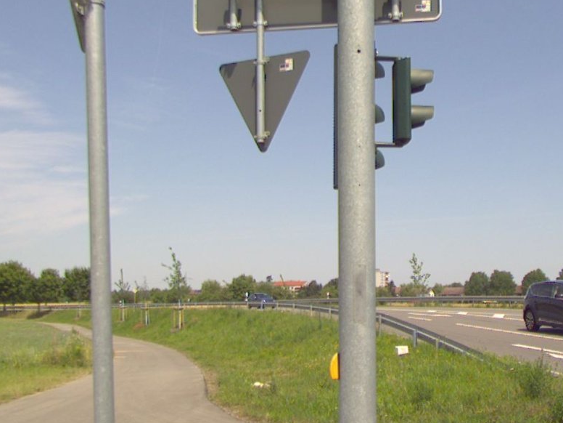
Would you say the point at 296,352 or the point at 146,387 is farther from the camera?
the point at 296,352

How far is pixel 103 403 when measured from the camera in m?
12.0

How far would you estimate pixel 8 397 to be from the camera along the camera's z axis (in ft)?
44.1

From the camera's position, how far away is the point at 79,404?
11.9 metres

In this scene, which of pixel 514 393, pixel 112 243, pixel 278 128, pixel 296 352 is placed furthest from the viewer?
pixel 296 352

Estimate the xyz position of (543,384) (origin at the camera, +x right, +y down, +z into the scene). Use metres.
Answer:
(3.44, 2.18, 9.10)

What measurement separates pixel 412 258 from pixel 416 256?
0.48 m

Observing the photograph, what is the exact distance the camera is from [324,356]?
2066 cm

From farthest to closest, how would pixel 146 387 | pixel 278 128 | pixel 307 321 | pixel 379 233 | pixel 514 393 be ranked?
pixel 307 321
pixel 146 387
pixel 514 393
pixel 278 128
pixel 379 233

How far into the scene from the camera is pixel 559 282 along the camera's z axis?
72.4ft

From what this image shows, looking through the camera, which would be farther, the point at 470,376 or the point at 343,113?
the point at 470,376

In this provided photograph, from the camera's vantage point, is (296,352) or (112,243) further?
(296,352)

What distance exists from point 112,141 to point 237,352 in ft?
87.7

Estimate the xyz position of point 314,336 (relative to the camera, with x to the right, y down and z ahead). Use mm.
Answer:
(1250, 4396, 26221)

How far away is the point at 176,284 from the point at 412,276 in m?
20.0

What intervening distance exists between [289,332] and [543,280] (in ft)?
35.2

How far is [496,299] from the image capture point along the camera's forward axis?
4591cm

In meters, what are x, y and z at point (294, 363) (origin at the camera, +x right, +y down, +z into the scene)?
(0.41, 4.15, 20.37)

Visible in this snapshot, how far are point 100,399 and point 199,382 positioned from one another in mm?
3050

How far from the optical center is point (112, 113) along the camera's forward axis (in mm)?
2895

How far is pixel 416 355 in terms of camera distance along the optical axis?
1369cm

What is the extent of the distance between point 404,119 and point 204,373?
14.3 metres

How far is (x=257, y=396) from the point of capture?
11572mm
